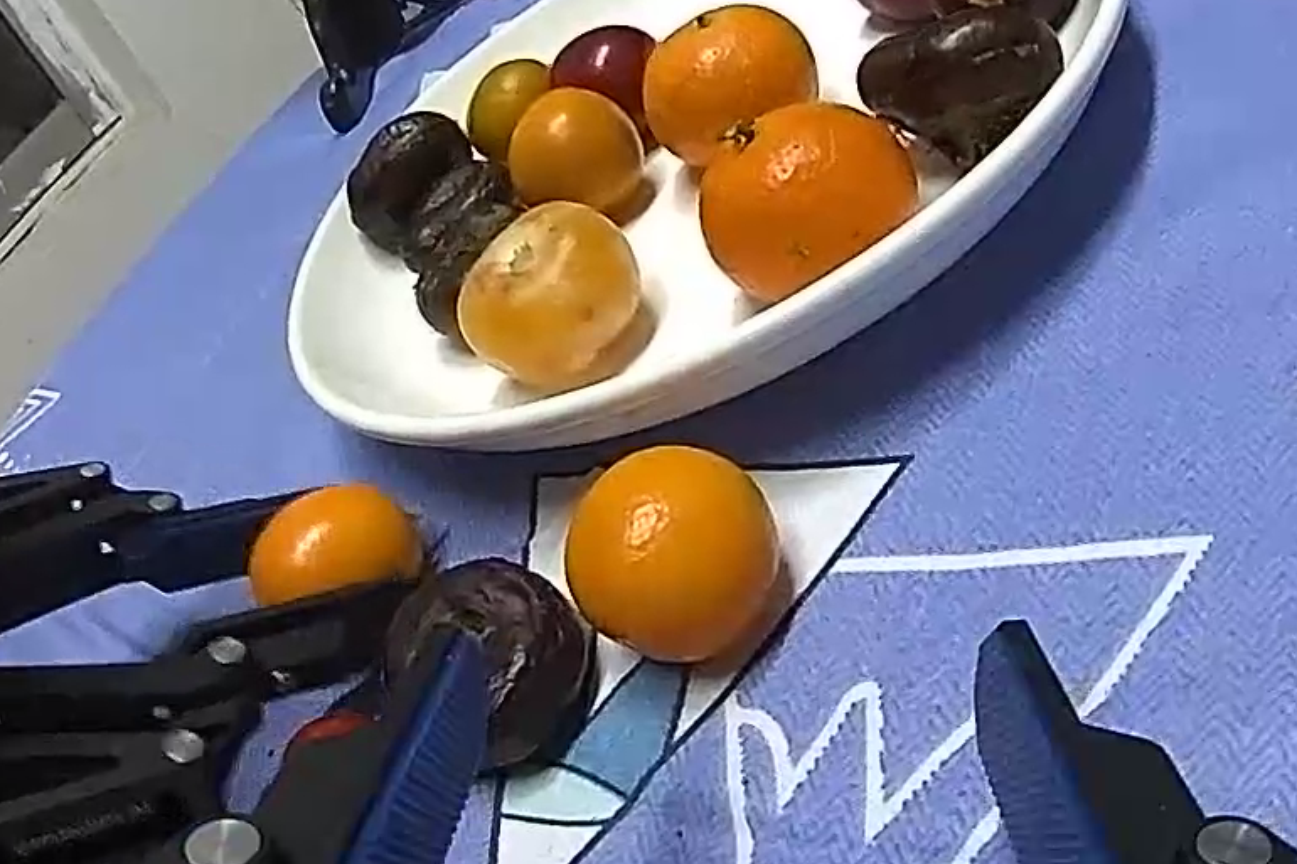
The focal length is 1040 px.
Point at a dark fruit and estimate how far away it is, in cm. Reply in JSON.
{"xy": [526, 629], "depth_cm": 17.8}
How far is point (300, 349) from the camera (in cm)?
26.6
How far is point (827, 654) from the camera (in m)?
0.17
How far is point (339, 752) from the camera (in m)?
0.09
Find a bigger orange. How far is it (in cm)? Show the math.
Position in the image: (741, 58)
Edges: (647, 123), (798, 29)
Size in pixels = √((798 - 647)² + (123 - 29)²) = 178 px
Actual size ≈ 4.7 cm
Depth = focal length × actual size / size in pixels = 1040 × 4.7 / 178 = 27.5 cm
